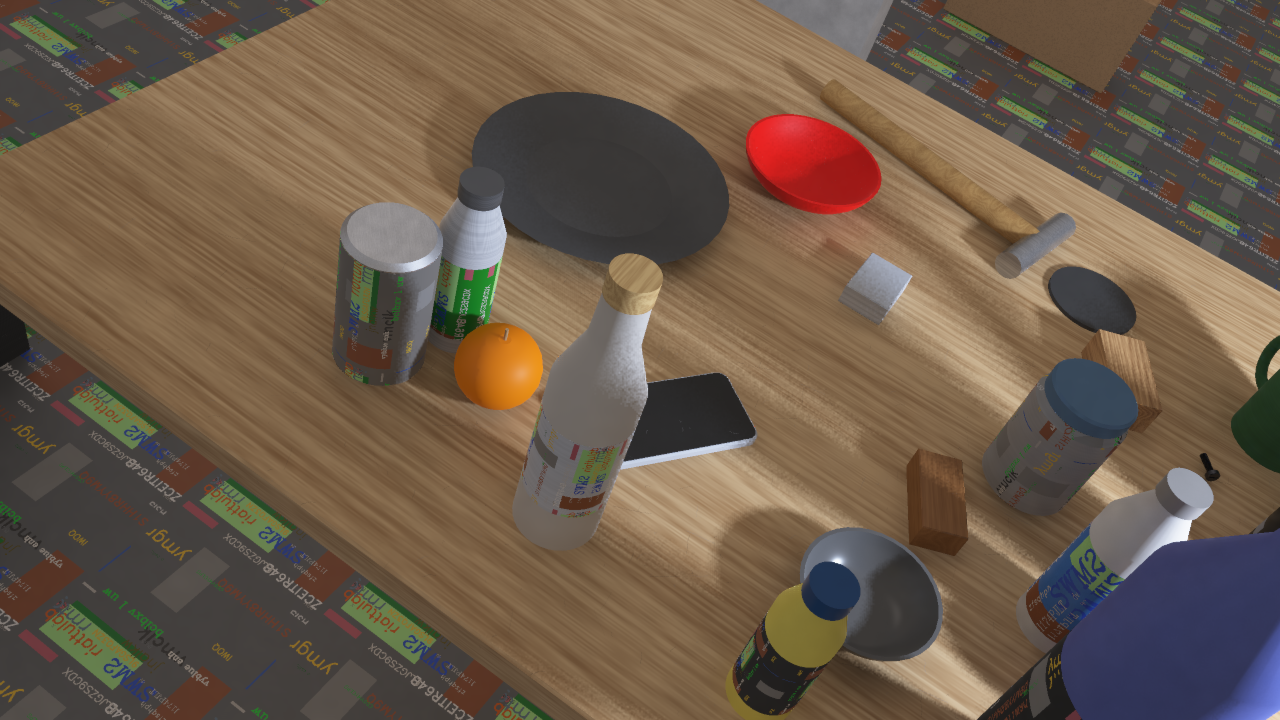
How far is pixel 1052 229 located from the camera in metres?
1.10

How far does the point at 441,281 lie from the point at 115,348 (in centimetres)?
22.5

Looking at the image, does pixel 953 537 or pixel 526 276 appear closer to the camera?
pixel 953 537

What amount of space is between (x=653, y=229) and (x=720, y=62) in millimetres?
300

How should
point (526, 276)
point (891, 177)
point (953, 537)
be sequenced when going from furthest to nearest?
point (891, 177) → point (526, 276) → point (953, 537)

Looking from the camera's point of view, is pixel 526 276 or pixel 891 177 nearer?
pixel 526 276

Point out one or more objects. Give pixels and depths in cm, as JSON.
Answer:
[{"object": "bottle", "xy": [468, 258], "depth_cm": 78.2}, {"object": "block", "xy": [936, 502], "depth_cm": 83.8}]

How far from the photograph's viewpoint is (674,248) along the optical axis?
968 mm

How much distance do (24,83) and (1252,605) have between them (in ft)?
7.56

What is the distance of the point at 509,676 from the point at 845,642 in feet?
0.73

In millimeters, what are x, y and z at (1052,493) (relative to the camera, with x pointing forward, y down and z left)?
(857, 100, -308)

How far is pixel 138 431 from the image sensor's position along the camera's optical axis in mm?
1746

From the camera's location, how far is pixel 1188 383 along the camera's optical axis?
1.04 meters

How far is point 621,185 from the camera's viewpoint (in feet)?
3.36

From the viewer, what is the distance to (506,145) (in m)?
1.01

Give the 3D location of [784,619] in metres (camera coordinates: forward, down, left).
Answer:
(0.649, 0.147, -0.082)

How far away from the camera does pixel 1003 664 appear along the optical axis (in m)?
0.79

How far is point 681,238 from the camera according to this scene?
98.2cm
